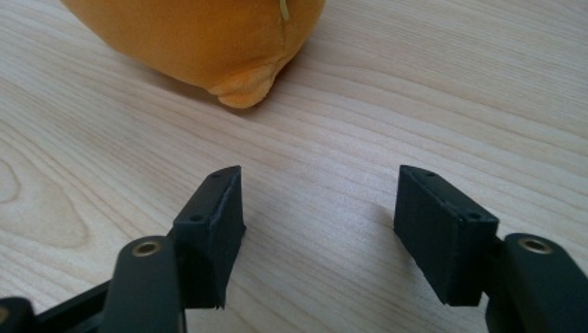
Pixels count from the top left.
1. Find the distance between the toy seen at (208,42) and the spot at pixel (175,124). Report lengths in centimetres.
About 4.5 cm
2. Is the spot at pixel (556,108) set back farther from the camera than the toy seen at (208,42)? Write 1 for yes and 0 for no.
1
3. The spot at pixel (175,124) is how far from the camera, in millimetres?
About 133 mm
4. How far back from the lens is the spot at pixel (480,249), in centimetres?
About 6.4 cm
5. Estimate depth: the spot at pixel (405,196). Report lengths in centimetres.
About 8.6 cm
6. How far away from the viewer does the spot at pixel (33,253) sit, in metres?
About 0.103 m
